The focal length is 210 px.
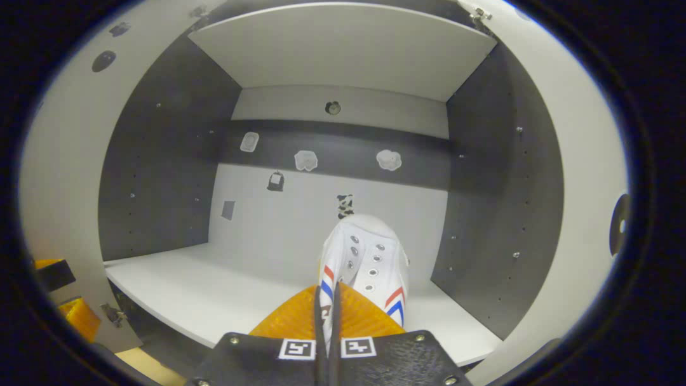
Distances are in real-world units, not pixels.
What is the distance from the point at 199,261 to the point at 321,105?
1.375ft

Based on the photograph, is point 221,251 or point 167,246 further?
point 221,251

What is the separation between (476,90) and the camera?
249 millimetres

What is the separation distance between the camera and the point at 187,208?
1.018 ft

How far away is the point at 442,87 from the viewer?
1.088ft

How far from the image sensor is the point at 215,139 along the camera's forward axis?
1.204 feet

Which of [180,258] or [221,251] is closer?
[180,258]

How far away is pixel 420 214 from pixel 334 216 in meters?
0.17

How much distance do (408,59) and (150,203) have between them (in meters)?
0.51

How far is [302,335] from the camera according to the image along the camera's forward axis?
0.07 meters

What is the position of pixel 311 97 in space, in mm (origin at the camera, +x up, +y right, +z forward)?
(240, -65, 402)

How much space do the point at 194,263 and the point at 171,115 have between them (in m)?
0.28

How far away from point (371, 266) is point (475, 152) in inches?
10.48

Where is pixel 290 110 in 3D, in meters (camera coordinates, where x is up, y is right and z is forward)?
(0.206, -0.110, 0.401)

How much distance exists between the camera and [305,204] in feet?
1.27

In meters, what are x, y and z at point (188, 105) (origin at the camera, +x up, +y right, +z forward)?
(0.183, -0.270, 0.255)

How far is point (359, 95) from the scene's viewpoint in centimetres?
39.9

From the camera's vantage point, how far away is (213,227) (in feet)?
1.27

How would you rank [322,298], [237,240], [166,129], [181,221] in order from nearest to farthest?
[322,298] → [166,129] → [181,221] → [237,240]

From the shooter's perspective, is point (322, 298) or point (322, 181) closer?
point (322, 298)

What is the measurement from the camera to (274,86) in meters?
0.41

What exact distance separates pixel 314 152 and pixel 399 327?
36.7cm

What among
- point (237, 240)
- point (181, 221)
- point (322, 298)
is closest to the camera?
point (322, 298)
